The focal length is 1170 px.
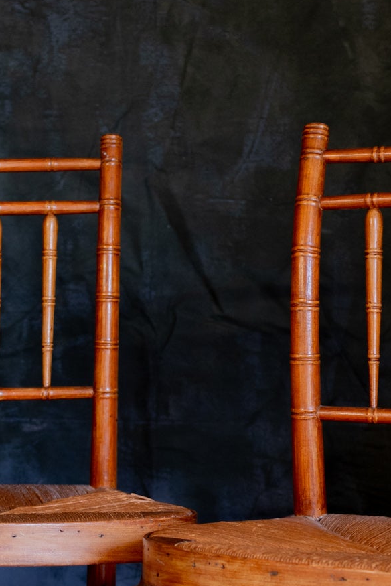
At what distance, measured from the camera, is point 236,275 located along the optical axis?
2355 millimetres

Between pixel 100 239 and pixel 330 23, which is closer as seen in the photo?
pixel 100 239

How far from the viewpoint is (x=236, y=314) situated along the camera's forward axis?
7.72 ft

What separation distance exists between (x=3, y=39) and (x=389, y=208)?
87cm

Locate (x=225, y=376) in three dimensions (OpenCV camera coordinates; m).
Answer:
(0.06, 0.17, 2.35)

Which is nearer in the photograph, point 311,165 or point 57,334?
point 311,165

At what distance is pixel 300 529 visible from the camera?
1.42m

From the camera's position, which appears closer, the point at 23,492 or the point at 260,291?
the point at 23,492

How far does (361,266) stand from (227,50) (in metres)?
0.50

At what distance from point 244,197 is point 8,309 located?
1.72 feet

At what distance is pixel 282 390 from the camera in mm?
2331

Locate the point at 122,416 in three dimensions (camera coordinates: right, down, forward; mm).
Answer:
(-149, 250, 2370)

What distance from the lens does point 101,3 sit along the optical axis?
7.93 ft

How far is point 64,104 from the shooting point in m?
2.42

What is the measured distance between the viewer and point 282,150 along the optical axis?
2.36m

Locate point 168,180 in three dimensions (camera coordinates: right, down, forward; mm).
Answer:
(-54, -221, 2377)

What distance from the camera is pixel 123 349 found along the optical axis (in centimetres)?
238

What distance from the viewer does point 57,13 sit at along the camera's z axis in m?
2.43

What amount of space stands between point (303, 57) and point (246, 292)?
0.47 meters

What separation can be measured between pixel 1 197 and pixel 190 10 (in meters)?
0.53

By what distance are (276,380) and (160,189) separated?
0.45 m
